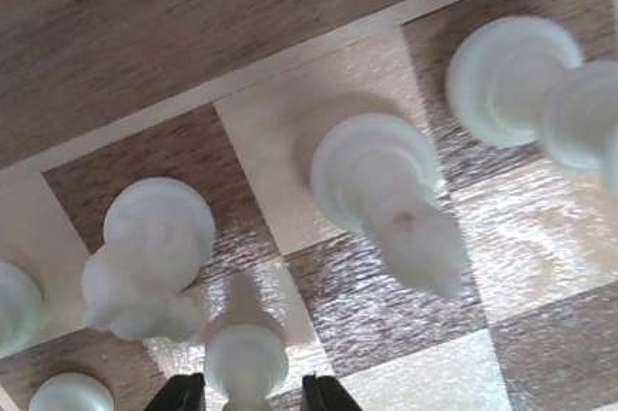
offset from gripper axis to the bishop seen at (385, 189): 0.02 metres right / 0.04 metres up
